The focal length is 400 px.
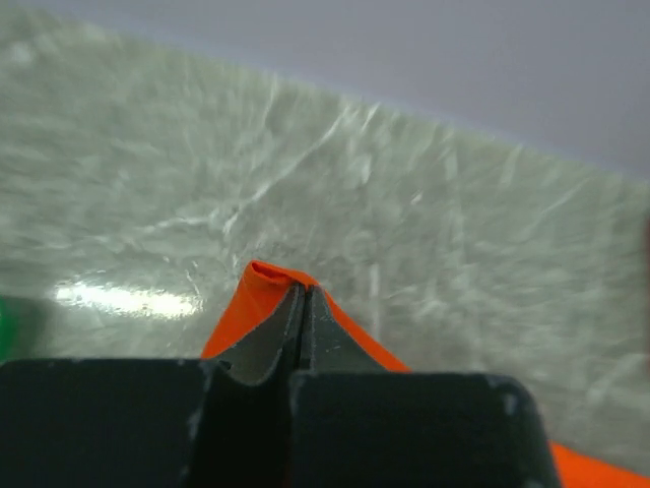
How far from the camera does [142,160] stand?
0.334 metres

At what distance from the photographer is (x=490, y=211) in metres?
0.427

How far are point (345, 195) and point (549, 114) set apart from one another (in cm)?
22.3

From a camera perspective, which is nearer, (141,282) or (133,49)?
(141,282)

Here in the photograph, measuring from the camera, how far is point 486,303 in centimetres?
40.7

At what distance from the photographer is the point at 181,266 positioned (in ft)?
1.079

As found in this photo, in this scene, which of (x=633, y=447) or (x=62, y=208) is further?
(x=633, y=447)

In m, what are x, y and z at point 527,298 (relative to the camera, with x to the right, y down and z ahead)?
(0.218, 0.055, 0.422)

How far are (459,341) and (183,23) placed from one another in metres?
0.386

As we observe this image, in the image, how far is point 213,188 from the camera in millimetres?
347

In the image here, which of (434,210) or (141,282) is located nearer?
(141,282)

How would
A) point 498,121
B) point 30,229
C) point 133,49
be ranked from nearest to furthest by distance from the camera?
point 30,229 → point 133,49 → point 498,121

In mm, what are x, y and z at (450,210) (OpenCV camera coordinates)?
(132, -37, 413)

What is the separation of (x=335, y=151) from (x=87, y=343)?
0.268 meters

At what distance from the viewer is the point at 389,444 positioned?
30mm

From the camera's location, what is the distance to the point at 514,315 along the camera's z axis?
414mm

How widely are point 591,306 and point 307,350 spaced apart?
0.474 metres

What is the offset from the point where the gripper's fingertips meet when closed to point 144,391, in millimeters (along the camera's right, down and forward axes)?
(-9, -6, -117)

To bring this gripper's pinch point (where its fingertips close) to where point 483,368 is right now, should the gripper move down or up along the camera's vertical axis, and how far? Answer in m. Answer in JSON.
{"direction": "down", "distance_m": 0.103}

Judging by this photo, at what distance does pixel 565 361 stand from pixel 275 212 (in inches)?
13.59

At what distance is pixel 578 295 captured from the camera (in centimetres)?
44.3

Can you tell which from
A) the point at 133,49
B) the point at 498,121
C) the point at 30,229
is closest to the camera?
the point at 30,229

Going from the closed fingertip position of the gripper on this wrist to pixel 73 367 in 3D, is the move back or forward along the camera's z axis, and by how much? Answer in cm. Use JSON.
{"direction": "back", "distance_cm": 11.5}

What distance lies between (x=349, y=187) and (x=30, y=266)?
272mm

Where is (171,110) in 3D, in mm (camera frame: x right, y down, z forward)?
(-134, -120, 348)

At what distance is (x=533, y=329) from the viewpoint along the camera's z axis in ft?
1.370

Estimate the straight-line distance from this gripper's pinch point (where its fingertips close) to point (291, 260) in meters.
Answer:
0.209
